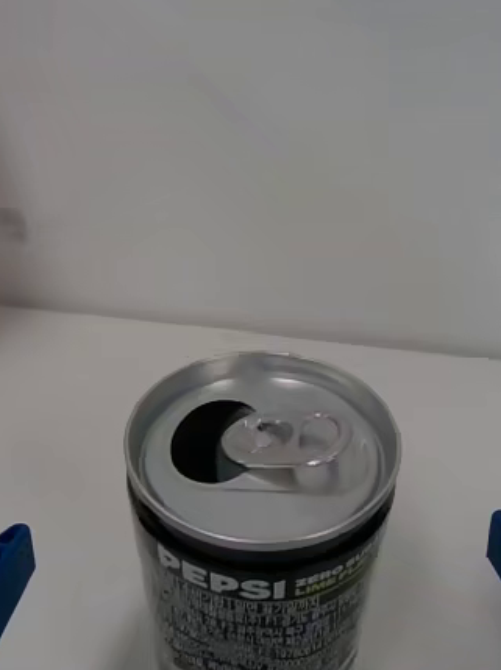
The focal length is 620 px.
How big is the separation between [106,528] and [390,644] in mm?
105

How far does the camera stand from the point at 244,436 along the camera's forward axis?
118 millimetres

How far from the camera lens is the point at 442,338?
31.6cm

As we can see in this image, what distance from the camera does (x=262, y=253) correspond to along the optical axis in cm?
30.9

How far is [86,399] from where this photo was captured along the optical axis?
0.281 m

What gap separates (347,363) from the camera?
12.11 inches

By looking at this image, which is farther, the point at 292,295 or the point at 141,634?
the point at 292,295

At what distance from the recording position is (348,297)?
1.028 ft

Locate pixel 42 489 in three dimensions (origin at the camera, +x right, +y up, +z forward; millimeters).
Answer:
(-81, -60, 236)

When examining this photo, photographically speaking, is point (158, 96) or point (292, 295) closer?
point (158, 96)

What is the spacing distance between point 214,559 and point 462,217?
0.227 metres

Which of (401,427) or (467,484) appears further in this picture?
(401,427)

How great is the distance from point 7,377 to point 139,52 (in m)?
0.160

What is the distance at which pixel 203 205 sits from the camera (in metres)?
0.301

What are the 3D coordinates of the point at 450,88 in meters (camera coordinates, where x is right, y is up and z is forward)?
(0.082, 0.101, 0.254)

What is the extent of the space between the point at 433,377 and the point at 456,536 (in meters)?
0.096

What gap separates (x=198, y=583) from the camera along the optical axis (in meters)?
0.104

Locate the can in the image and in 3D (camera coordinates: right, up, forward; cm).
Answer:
(266, 594), at (0.3, -4.4, 10.2)
